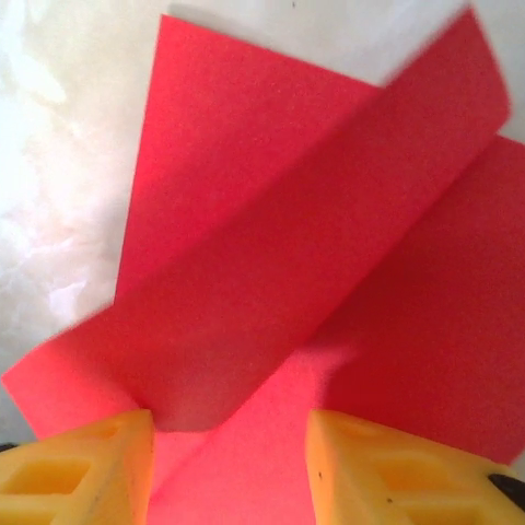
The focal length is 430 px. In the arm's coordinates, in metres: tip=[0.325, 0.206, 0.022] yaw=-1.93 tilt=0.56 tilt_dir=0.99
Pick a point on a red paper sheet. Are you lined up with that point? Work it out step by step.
Red paper sheet: pixel (448, 352)
Spot straight below the gripper: (232, 429)
Error right in the image ≈ 0.038 m
Error up in the image ≈ 0.028 m
Image right, in the arm's axes = (cos(yaw), sin(yaw)) = (cos(-1.93), sin(-1.93)) = (-0.352, -0.936)
Image up, in the arm's axes = (-sin(yaw), cos(yaw)) = (0.936, -0.352)
Move = error right × image right + error up × image up = 0.038 × (-0.352, -0.936) + 0.028 × (0.936, -0.352) = (0.013, -0.045) m
Target = tip + move = (0.325, 0.206) + (0.013, -0.045) = (0.338, 0.161) m
Distance to move = √(0.013² + (-0.045)²) = 0.047 m
Lined up (within 0.02 m)? 0.047 ≥ 0.02, so no
